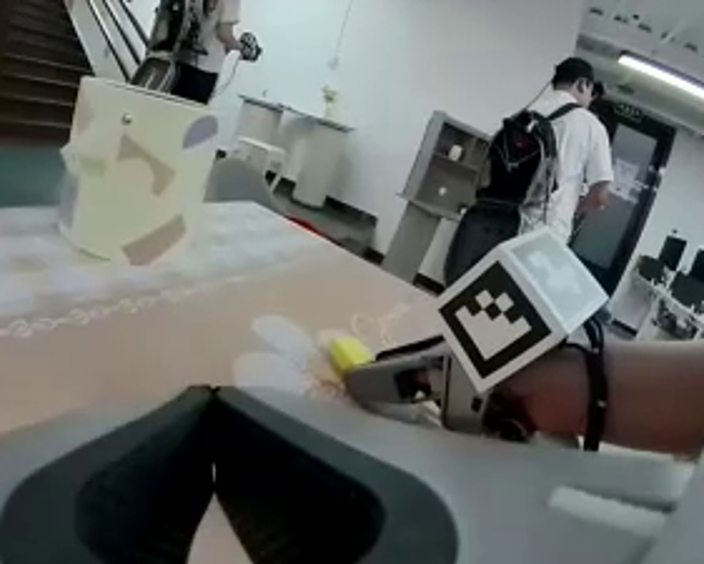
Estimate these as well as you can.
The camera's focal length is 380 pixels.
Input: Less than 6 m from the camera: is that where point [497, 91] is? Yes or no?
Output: yes
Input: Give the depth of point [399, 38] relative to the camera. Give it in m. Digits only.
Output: 2.90
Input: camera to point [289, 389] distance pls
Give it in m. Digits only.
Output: 0.32
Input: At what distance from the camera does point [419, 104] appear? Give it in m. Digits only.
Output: 3.02
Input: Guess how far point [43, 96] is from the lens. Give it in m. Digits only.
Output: 2.03
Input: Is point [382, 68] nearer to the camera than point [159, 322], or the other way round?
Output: point [159, 322]
